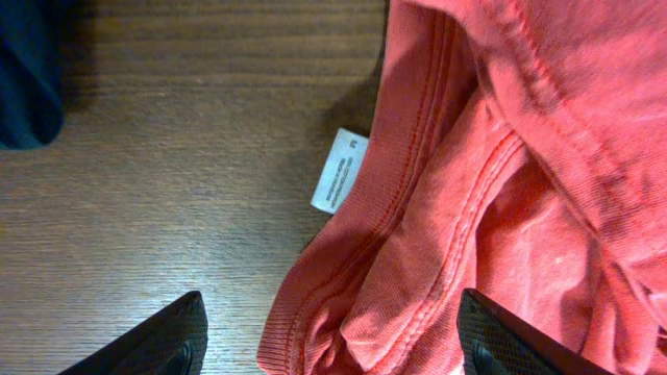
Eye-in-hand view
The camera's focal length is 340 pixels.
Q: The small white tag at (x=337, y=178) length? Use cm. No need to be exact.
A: 3cm
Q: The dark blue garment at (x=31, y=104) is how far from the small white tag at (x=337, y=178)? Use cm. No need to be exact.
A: 11cm
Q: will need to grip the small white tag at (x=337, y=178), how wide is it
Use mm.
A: 13mm
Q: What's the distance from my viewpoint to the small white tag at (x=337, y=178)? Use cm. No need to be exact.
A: 13cm
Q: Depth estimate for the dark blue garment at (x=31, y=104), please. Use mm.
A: 111mm
